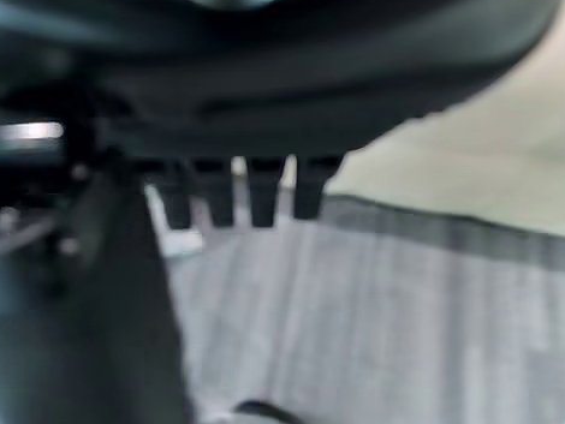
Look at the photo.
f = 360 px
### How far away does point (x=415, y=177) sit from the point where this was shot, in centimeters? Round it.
~51cm

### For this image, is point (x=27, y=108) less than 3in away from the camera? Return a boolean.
true

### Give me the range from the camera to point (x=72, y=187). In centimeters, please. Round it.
~7cm

